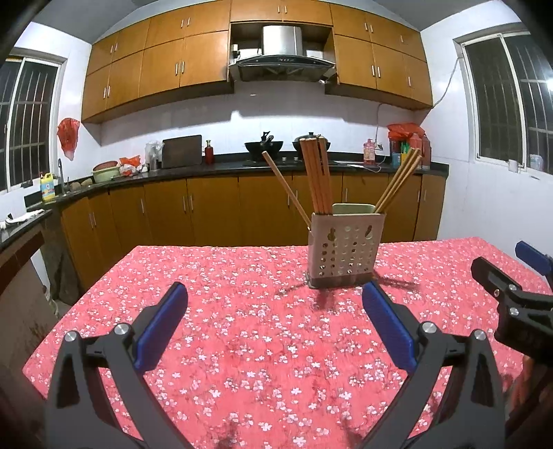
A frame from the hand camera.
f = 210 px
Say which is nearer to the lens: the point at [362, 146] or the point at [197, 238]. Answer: point at [197, 238]
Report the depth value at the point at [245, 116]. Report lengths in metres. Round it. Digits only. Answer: 1.8
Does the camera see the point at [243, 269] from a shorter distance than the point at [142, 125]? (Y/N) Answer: Y
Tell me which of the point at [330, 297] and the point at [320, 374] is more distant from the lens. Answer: point at [330, 297]
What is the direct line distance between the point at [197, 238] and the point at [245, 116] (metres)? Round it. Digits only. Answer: 1.2
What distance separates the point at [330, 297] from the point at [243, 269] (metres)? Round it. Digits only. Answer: 0.2
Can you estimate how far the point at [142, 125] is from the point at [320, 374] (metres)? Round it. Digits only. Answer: 2.4
